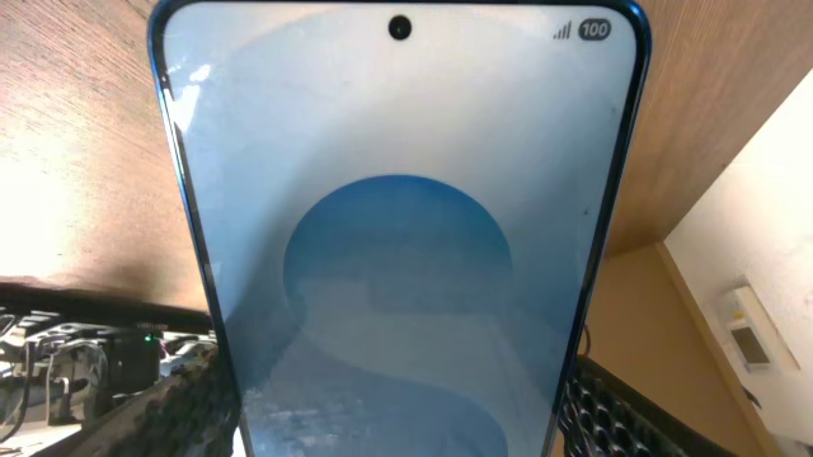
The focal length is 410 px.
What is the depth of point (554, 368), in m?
0.089
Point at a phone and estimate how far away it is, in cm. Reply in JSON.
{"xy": [399, 132], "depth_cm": 7.0}
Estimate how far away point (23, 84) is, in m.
0.200
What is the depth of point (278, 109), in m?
0.068
